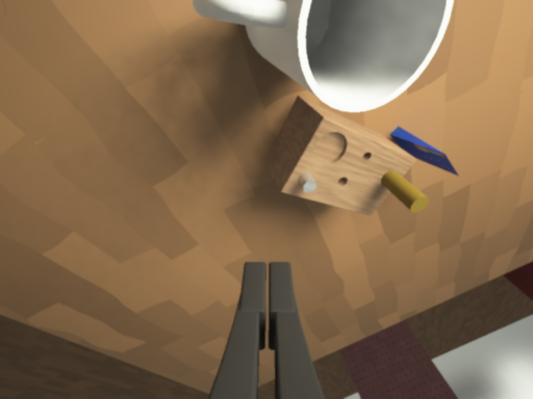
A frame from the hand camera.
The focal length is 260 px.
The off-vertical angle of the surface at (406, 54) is 0°.
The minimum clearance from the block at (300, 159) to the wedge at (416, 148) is 1.0 centimeters.
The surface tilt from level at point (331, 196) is 0°.
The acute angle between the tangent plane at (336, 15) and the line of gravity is 0°.
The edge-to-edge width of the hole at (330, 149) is 2.9 centimeters.
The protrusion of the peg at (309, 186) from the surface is 1.2 centimeters.
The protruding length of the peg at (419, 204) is 4.1 centimeters.
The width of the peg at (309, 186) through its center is 1.1 centimeters.
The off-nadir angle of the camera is 40°.
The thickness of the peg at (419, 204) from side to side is 1.6 centimeters.
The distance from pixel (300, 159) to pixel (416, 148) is 13.8 centimeters.
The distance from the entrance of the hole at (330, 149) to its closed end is 0.4 centimeters.
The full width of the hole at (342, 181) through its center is 0.9 centimeters.
